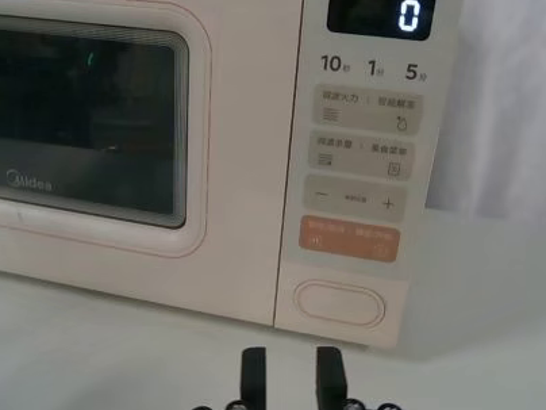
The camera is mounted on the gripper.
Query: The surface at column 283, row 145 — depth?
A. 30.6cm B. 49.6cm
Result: A
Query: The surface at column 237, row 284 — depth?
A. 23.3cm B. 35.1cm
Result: B
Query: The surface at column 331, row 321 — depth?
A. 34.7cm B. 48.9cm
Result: A
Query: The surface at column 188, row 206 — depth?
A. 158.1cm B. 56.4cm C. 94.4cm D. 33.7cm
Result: D
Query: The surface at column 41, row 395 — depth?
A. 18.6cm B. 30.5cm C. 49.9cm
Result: B
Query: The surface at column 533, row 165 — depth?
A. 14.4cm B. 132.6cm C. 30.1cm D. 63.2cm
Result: D
